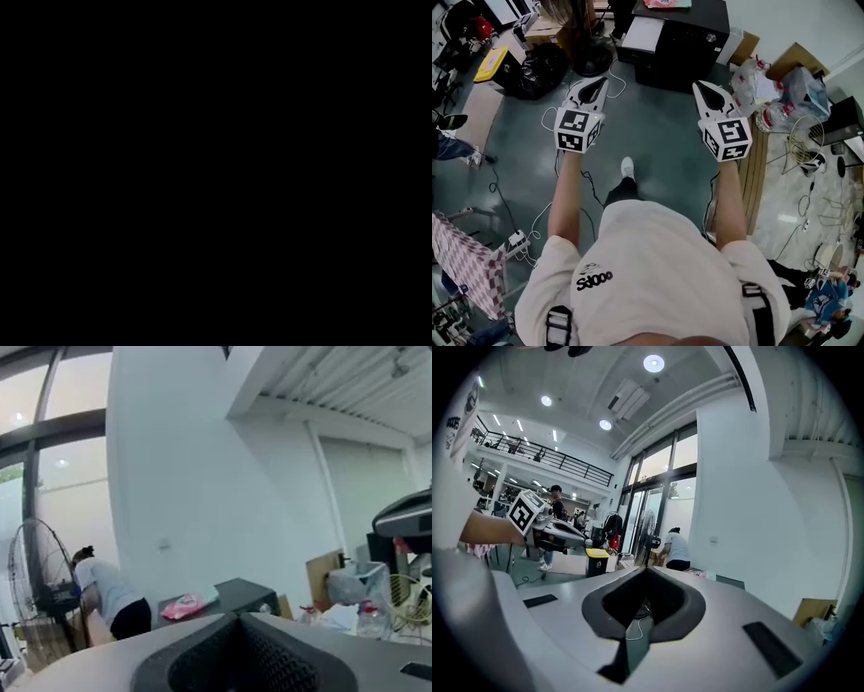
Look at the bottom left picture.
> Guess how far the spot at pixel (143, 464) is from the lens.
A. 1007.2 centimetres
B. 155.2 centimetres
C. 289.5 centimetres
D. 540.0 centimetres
B
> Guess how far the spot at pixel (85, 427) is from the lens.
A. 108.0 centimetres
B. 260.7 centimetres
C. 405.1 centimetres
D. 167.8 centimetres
D
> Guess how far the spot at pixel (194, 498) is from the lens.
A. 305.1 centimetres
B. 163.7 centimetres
B
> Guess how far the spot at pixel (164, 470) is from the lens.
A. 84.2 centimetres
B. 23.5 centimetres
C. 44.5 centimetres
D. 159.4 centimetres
D
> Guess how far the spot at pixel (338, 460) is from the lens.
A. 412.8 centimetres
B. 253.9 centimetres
B
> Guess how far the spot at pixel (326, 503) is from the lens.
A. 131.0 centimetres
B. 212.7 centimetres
B
